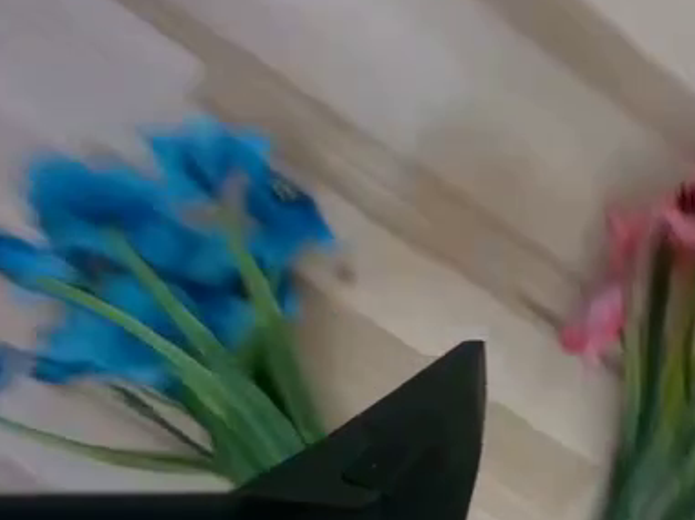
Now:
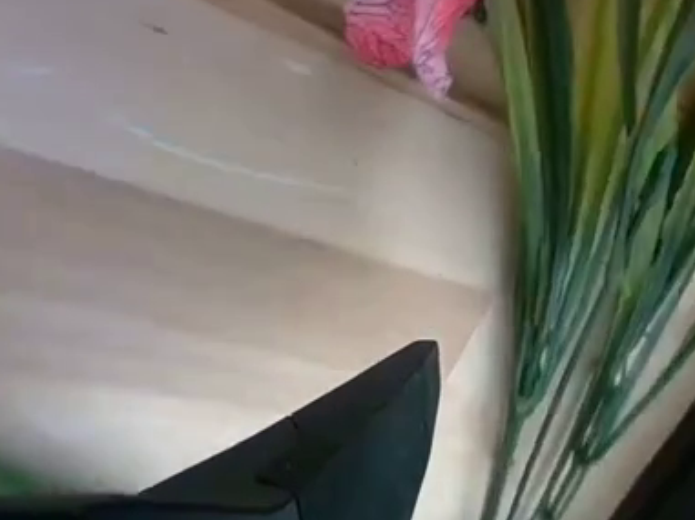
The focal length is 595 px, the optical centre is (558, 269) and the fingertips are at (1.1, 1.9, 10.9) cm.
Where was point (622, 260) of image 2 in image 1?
[678, 469]
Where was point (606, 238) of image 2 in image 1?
[669, 454]
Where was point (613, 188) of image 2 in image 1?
[676, 428]
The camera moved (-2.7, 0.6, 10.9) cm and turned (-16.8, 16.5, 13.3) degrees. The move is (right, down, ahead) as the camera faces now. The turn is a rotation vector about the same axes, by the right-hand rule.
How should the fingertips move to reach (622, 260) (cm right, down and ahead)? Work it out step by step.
In image 1: (678, 469)
Lens distortion: small
Without the rotation = (678, 469) rotated by (16.8, -16.5, -13.3) degrees = (524, 275)
Parallax in x = 524 - 622 = -98 px
Pixels from centre = 524 - 558 = -34 px
Depth = (focal length * move right - pixels from centre * move ahead) / parallax = (595 * (-2.7) - (-34) * 10.9) / (-98) = (-1606.5 - (-370.6)) / (-98) = -1235.9 / (-98) = 12.6 cm
Right of the camera = (x - centre x) * depth / focal length = (622 - 558) * 12.6 / 595 = 1.4 cm
Down from the camera = (y - centre y) * depth / focal length = (260 - 269) * 12.6 / 595 = -0.2 cm
From the fingertips = (right, down, depth) - fingertips = (1.4, -0.2, 12.6) - (1.1, 1.9, 10.9) = (0.3, -2.1, 1.7) cm
Would closing now pinch that exact spot? no
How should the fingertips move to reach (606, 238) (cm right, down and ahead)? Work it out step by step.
In image 1: (669, 454)
Lens distortion: small
Without the rotation = (669, 454) rotated by (16.8, -16.5, -13.3) degrees = (513, 264)
Parallax in x = 513 - 606 = -93 px
Pixels from centre = 513 - 558 = -45 px
Depth = (focal length * move right - pixels from centre * move ahead) / parallax = (595 * (-2.7) - (-45) * 10.9) / (-93) = (-1606.5 - (-490.5)) / (-93) = -1116 / (-93) = 12.0 cm
Right of the camera = (x - centre x) * depth / focal length = (606 - 558) * 12.0 / 595 = 1.0 cm
Down from the camera = (y - centre y) * depth / focal length = (238 - 269) * 12.0 / 595 = -0.6 cm
From the fingertips = (right, down, depth) - fingertips = (1.0, -0.6, 12.0) - (1.1, 1.9, 10.9) = (-0.1, -2.5, 1.1) cm
Would closing now pinch that exact spot? no
